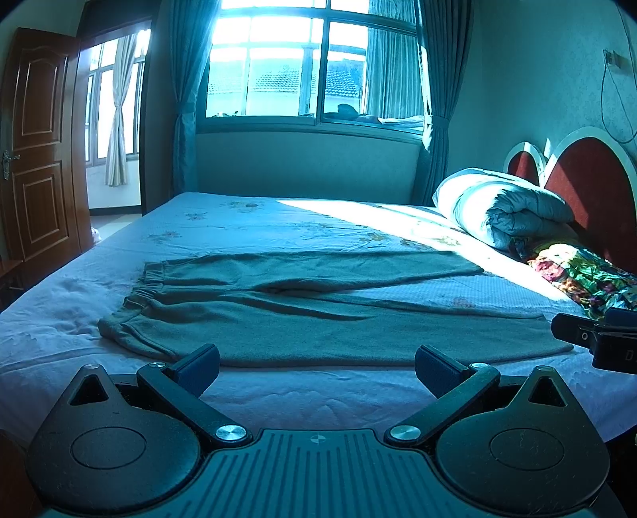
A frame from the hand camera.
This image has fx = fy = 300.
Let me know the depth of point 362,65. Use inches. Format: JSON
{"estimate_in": 77.4}
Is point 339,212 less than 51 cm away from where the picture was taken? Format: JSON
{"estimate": false}
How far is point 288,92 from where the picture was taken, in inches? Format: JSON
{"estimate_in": 74.3}
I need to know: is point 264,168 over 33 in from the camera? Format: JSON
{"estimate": true}
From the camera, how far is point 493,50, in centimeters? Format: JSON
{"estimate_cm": 142.3}
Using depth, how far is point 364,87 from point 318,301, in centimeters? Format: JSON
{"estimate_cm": 224.8}
